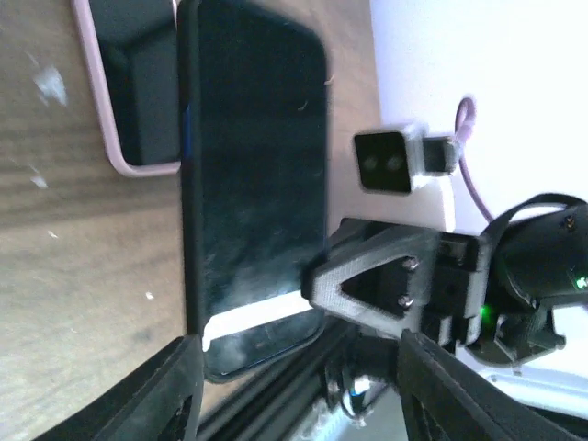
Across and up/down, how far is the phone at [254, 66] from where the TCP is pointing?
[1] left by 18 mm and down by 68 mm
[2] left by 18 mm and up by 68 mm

[2]

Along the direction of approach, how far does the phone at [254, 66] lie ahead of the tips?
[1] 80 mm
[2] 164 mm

[1]

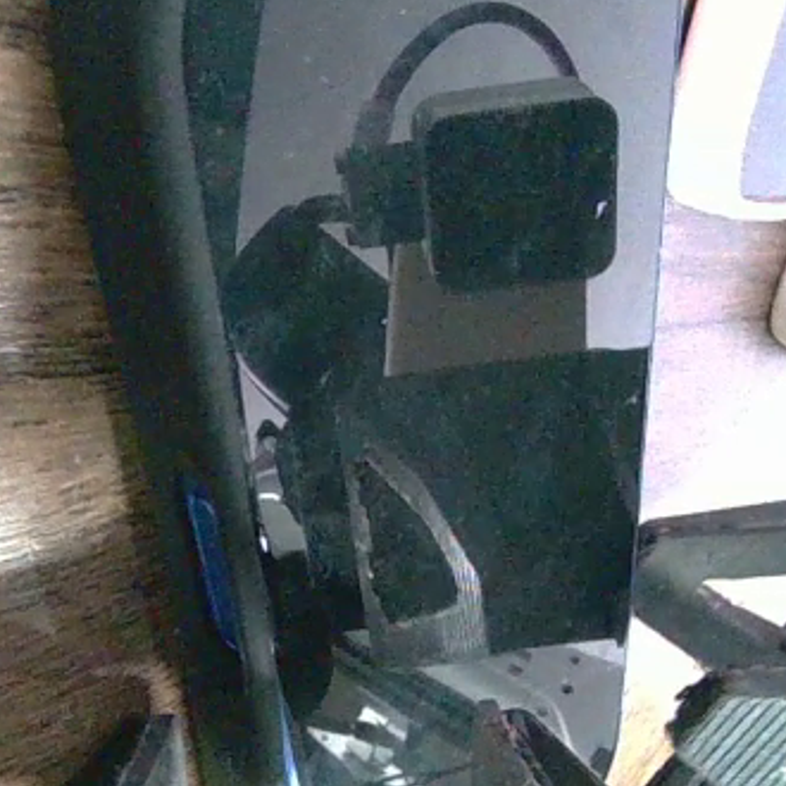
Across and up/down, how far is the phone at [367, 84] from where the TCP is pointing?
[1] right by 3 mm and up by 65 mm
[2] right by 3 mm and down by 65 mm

[1]

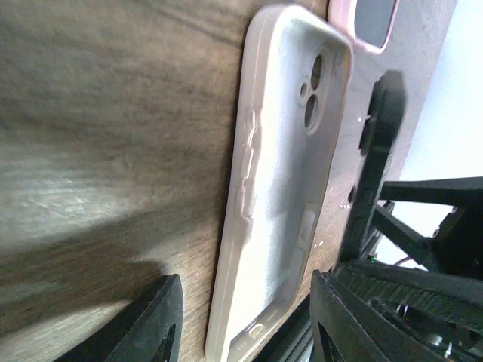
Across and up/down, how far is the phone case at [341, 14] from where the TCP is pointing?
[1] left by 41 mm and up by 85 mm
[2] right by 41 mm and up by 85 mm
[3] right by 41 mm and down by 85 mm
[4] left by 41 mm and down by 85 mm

[2]

